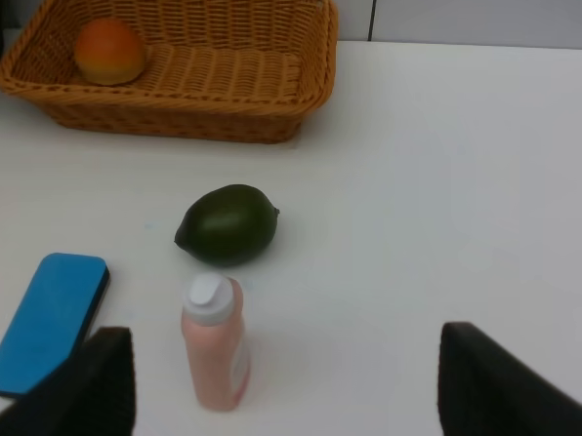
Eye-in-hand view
The pink bottle at column 218, row 357 is positioned to the gripper's left.
The whole avocado at column 227, row 228 is positioned to the gripper's left.
The along-axis distance from the fingertips to the whole avocado at column 227, row 228 works out to 28.3 cm.
For pointing at the pink bottle at column 218, row 357, the required shift in the wrist image is down.
The remaining forward travel before the fingers are even with the pink bottle at column 218, row 357 is 16.6 cm.
